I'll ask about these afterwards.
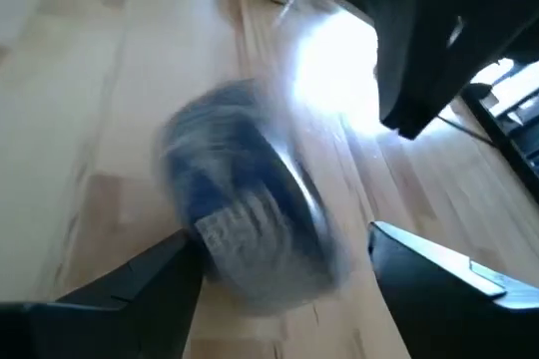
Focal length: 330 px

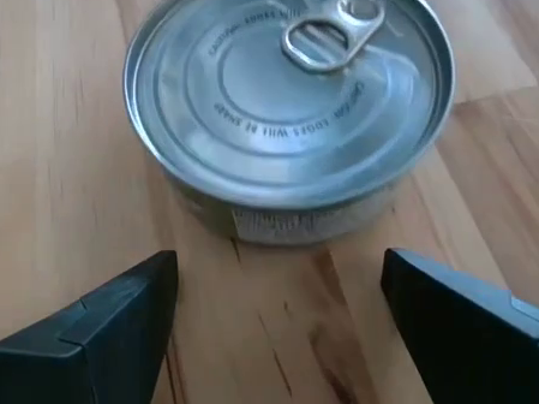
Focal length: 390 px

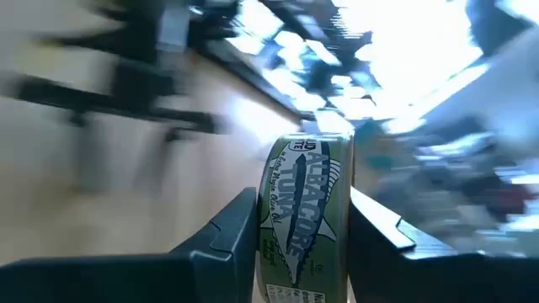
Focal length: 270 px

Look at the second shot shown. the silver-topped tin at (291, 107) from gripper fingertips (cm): 5
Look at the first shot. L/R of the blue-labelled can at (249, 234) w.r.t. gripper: left
